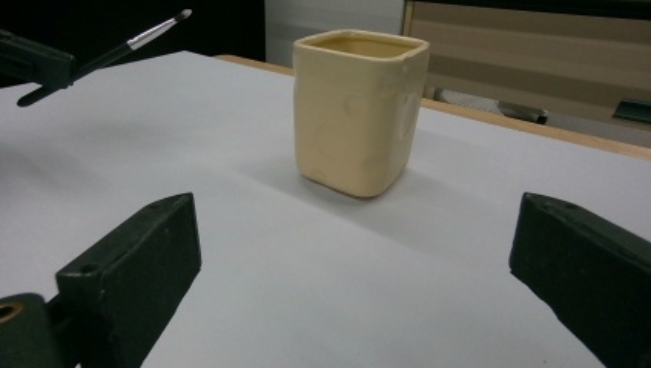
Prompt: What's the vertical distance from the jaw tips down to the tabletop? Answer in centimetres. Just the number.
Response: 8.7

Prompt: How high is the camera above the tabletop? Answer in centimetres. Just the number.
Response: 15.4

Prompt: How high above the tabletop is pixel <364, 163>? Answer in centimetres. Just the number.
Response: 3.7

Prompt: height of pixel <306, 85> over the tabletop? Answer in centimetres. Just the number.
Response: 8.4

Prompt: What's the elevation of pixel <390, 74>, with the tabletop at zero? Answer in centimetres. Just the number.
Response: 9.9

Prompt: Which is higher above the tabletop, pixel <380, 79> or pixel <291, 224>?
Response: pixel <380, 79>

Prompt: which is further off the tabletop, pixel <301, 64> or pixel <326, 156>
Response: pixel <301, 64>

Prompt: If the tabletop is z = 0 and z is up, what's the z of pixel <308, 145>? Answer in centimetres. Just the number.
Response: 3.7

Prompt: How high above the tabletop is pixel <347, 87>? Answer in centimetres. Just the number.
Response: 8.9

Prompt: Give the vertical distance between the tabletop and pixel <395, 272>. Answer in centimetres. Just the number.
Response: 0.0

